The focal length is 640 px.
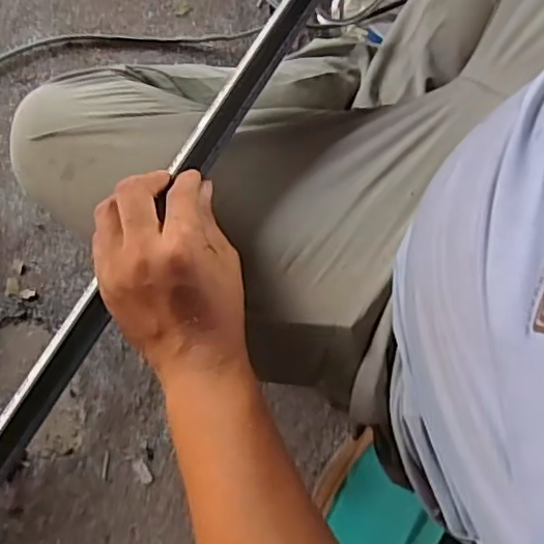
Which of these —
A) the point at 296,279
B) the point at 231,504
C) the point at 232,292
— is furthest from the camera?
the point at 296,279

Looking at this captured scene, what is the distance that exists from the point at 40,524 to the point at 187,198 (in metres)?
0.488

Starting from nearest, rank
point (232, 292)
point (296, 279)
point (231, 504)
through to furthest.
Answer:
point (231, 504) < point (232, 292) < point (296, 279)

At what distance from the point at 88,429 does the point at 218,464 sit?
414 mm

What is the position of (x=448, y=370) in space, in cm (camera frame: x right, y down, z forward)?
(8.7, 4.7, 37.2)

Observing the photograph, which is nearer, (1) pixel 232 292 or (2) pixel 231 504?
(2) pixel 231 504

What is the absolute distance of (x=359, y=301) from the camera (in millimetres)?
466

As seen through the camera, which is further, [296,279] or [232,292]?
[296,279]

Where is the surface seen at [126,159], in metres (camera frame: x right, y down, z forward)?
(-0.121, -0.093, 0.509)

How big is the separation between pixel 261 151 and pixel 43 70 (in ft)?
1.356

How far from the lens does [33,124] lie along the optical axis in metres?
0.520

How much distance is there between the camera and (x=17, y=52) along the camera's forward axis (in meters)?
0.765

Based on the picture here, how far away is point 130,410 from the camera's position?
0.758 metres

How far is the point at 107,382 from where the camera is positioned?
75.5cm

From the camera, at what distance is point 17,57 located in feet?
2.510

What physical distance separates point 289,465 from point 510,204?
0.187m

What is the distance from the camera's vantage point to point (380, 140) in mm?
504

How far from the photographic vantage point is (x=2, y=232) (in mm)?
746

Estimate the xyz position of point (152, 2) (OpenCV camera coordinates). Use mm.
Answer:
(-159, -360, 798)

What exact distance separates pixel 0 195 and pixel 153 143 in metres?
0.340

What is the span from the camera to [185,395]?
40.4 centimetres

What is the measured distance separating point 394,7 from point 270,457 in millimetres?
579
